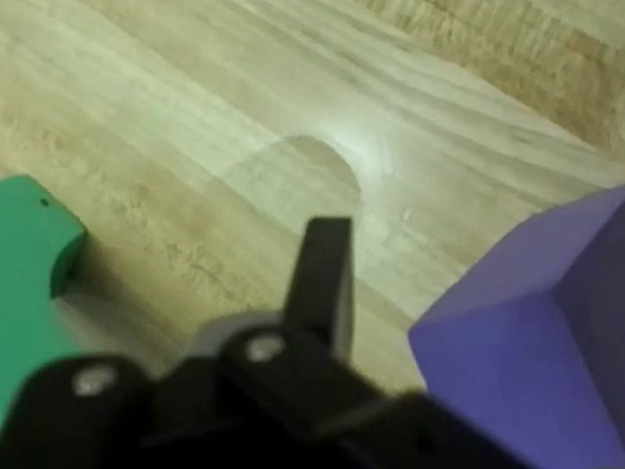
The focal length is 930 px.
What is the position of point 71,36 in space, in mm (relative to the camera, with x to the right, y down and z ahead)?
(-82, -69, 332)

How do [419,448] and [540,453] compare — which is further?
[540,453]

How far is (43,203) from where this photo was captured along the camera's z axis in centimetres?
36.0

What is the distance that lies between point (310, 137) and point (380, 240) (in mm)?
39

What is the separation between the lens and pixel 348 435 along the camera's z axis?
0.303 feet

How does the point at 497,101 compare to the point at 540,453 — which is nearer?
the point at 540,453

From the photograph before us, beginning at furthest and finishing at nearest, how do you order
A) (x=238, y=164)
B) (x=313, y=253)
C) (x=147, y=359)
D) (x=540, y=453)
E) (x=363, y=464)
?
(x=147, y=359) > (x=238, y=164) > (x=540, y=453) > (x=313, y=253) > (x=363, y=464)

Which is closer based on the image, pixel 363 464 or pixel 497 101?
pixel 363 464

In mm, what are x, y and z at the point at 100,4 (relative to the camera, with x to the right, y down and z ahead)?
(-70, -78, 320)

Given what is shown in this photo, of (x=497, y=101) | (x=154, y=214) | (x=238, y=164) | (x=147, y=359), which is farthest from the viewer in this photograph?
(x=147, y=359)

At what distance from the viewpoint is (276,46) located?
0.287 m

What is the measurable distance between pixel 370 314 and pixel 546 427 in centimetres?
12.1

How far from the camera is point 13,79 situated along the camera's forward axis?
0.355 m

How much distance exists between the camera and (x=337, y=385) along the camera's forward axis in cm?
10.8

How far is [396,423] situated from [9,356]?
0.230 metres

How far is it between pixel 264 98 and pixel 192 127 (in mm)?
33

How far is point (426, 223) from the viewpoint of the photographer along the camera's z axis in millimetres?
278

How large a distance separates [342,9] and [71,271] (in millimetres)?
161

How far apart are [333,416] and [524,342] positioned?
3.61 inches

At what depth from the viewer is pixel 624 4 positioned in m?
0.225

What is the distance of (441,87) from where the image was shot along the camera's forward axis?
0.855 feet

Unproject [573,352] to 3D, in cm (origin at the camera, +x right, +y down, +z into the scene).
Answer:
(5.0, 2.3, 17.7)

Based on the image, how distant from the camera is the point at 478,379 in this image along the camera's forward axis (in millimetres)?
189
